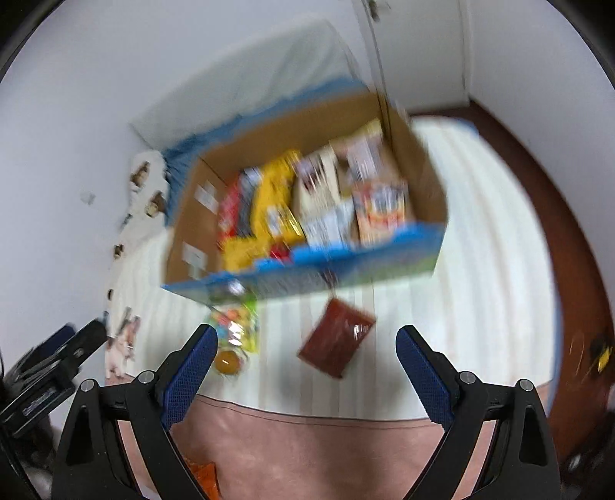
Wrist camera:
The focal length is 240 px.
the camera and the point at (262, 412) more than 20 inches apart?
no

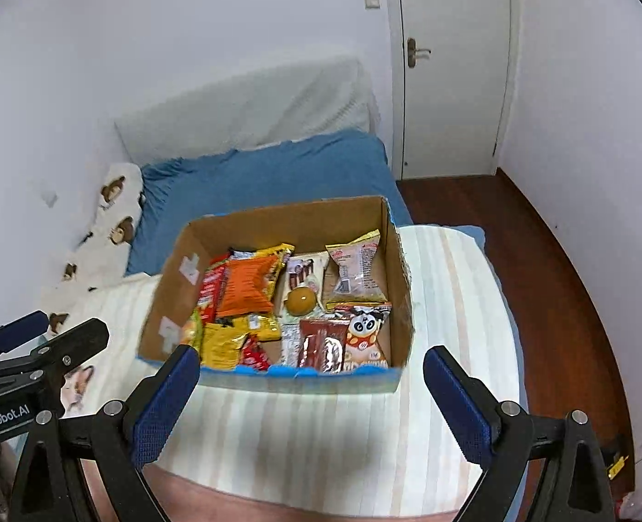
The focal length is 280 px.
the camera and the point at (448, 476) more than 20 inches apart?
no

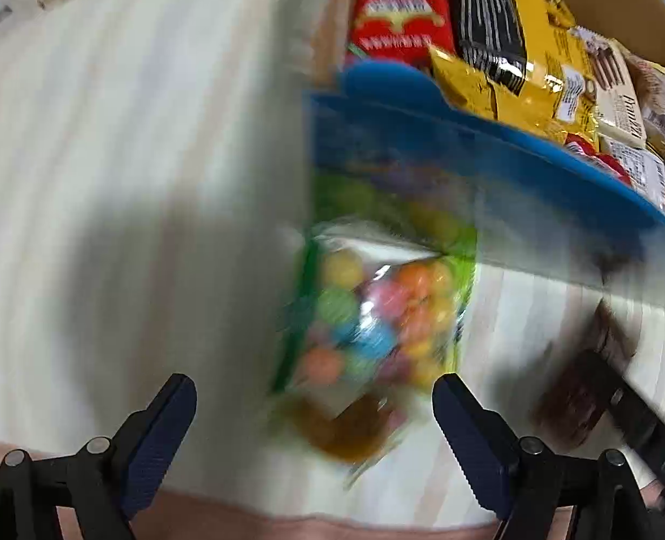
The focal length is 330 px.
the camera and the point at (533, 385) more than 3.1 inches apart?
yes

